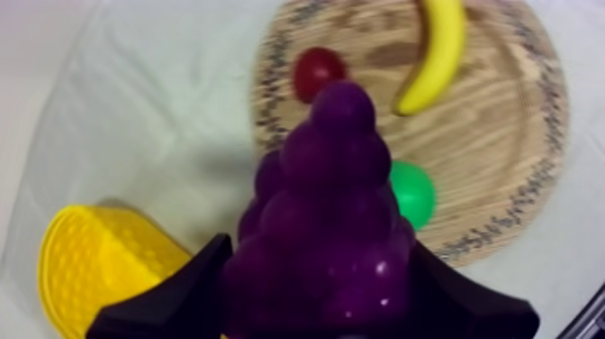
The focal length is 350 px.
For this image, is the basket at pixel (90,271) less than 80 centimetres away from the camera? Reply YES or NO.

YES.

